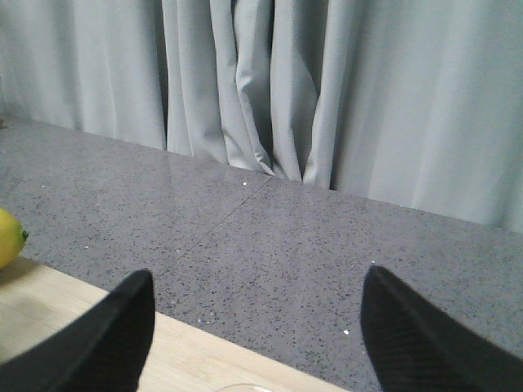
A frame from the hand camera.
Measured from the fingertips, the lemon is 29.2 cm away.
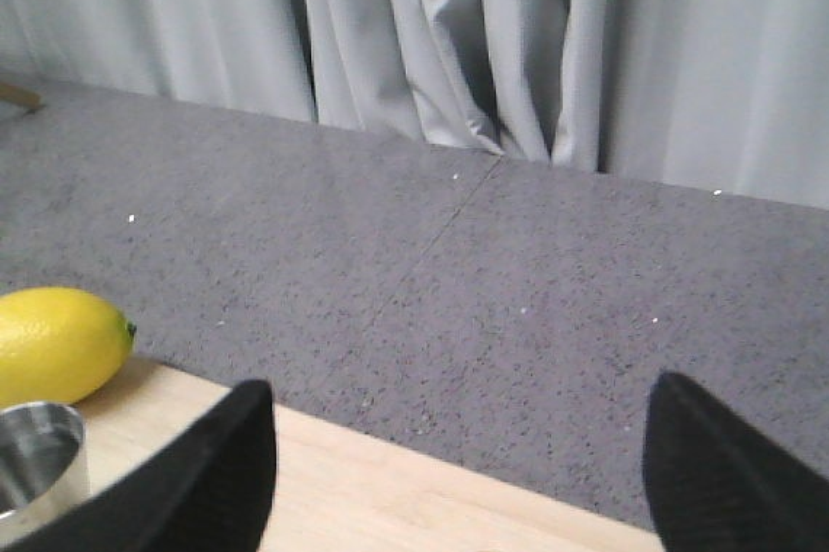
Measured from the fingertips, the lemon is 32.1 cm away.
